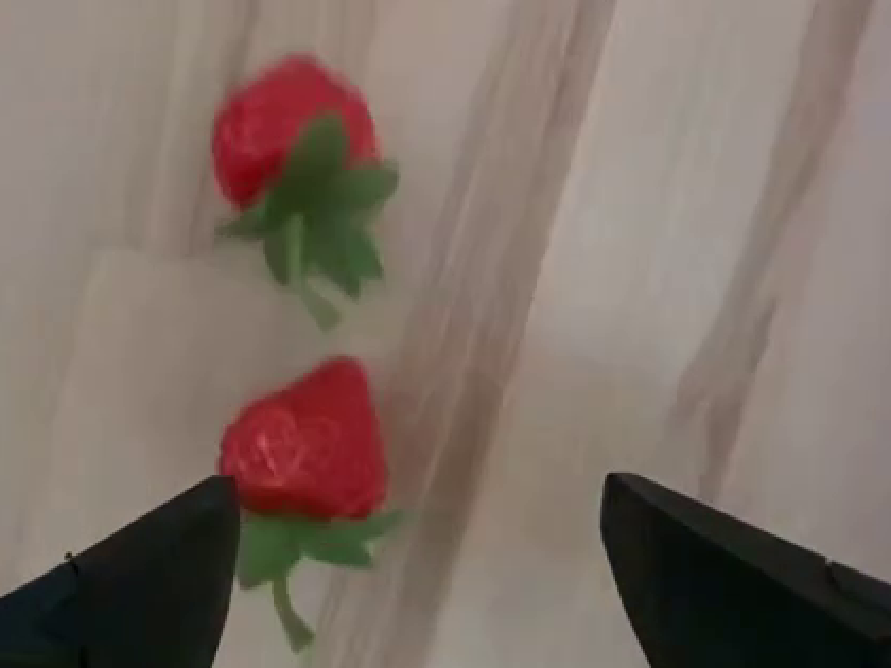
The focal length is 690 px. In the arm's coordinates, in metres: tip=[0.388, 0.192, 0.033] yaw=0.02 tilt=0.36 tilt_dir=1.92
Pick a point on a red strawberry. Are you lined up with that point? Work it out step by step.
Red strawberry: pixel (300, 459)
Spot straight below the gripper: (424, 469)
Gap right in the image ≈ -0.021 m
Gap up in the image ≈ 0.005 m
Image right, in the arm's axes = (cos(yaw), sin(yaw)) = (cos(0.02), sin(0.02)) = (1.000, 0.020)
Image up, in the arm's axes = (-sin(yaw), cos(yaw)) = (-0.020, 1.000)
Move = gap right * image right + gap up * image up = -0.021 * (1.000, 0.020) + 0.005 * (-0.020, 1.000) = (-0.021, 0.005) m
New position = tip + move = (0.388, 0.192) + (-0.021, 0.005) = (0.367, 0.197) m
Distance to move = sqrt((-0.021)^2 + 0.005^2) = 0.022 m
Lined up (within 0.02 m)? 0.022 >= 0.02, so no
